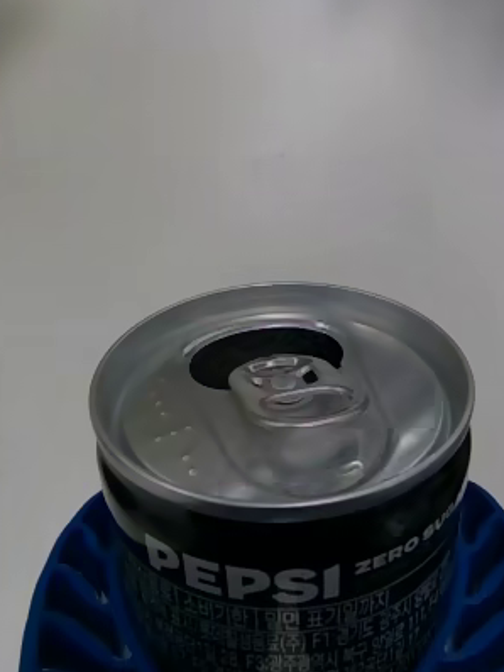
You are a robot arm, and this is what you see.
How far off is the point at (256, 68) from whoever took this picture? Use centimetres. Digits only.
42.3

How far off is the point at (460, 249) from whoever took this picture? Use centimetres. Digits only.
37.6

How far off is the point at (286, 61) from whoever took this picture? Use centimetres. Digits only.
43.0

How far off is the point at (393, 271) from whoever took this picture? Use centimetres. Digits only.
36.0

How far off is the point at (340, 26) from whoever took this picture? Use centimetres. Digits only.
45.9

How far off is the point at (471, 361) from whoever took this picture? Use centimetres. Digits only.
34.1

